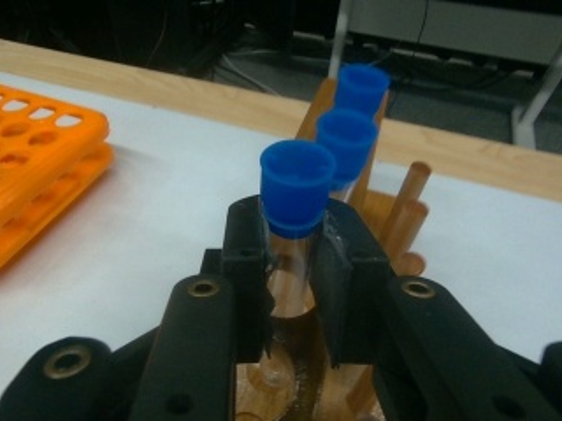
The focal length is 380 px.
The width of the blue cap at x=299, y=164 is 1.2 cm.
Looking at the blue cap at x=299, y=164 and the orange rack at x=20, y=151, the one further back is the orange rack.
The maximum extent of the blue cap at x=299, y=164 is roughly 1.9 cm.
